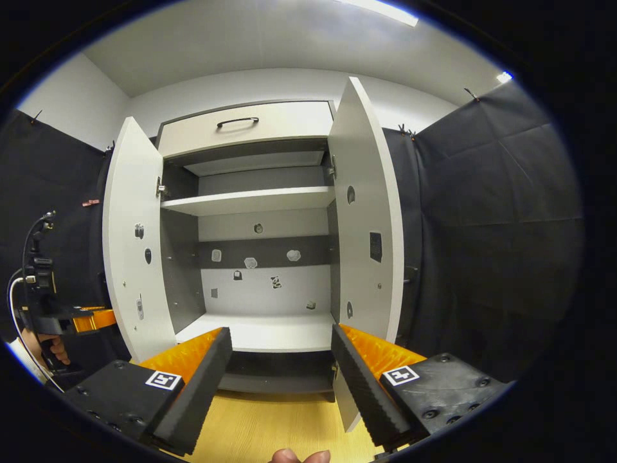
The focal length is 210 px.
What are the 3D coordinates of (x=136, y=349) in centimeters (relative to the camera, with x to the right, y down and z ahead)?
(-30.9, 25.4, 21.8)

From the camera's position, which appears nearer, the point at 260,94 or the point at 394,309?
the point at 394,309

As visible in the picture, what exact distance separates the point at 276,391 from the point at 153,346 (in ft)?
1.30

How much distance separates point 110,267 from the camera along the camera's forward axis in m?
0.21

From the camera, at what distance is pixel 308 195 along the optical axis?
0.52 metres

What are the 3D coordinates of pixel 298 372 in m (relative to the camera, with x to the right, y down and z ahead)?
(-0.011, 0.539, 0.547)

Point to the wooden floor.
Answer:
(263, 424)

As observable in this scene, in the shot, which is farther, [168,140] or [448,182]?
[448,182]

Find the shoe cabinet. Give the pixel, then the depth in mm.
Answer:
(250,200), 517 mm

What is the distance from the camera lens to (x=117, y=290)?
22.0 centimetres

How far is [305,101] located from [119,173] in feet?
1.66

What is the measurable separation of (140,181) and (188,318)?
51.3 centimetres

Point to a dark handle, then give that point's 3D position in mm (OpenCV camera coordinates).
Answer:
[237,120], at (-169, -326, 433)

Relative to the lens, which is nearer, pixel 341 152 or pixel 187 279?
pixel 341 152

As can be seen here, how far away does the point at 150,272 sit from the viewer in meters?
0.35

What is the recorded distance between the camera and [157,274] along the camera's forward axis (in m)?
0.39

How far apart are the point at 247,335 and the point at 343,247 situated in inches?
16.07

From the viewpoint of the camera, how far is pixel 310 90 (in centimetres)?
103.6

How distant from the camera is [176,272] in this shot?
1.683 ft

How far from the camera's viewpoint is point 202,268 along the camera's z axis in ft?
2.31
